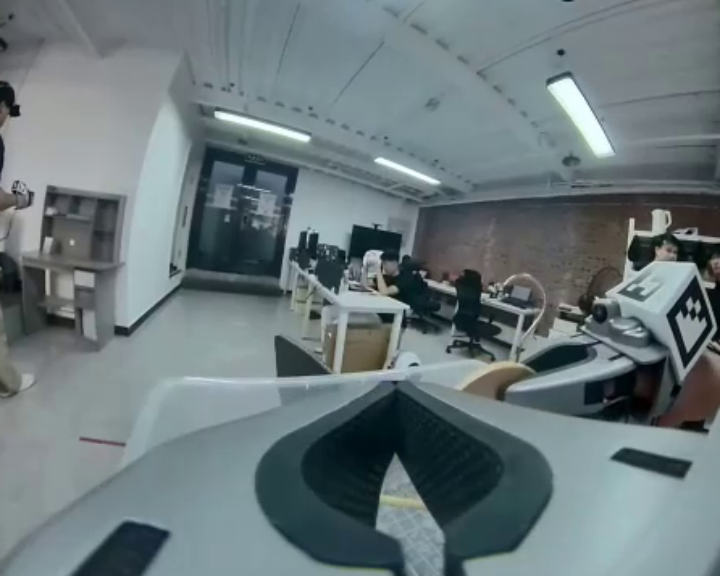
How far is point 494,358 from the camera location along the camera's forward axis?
3.015 m

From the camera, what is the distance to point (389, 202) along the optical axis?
5.396 meters

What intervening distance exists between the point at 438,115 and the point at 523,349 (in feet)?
11.351

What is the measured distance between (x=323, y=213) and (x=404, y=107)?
295.7cm

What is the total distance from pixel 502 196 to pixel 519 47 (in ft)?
9.452

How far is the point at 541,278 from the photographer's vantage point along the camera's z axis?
3.058m

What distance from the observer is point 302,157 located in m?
4.095

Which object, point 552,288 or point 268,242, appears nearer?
point 552,288

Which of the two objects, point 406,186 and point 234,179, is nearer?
point 234,179

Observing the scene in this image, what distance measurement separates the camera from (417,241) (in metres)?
5.662

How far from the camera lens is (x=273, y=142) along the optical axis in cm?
368.0

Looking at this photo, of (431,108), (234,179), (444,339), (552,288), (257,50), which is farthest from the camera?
(234,179)

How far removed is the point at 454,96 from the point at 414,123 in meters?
0.819

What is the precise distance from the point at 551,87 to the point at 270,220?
4.875m

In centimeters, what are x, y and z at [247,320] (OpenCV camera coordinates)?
(-157.4, 46.9, 333.9)

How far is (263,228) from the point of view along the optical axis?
15.599 feet

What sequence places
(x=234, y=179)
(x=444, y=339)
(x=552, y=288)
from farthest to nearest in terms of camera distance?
(x=234, y=179) → (x=444, y=339) → (x=552, y=288)

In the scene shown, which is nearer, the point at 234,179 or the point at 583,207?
the point at 583,207

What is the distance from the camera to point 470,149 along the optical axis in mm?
2962

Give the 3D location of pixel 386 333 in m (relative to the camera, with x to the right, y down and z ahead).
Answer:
(0.235, 0.411, 2.183)

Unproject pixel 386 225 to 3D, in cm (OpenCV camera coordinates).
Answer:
(60.4, -145.8, 548.1)

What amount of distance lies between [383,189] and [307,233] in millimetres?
1964

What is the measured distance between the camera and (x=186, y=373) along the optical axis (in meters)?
1.817
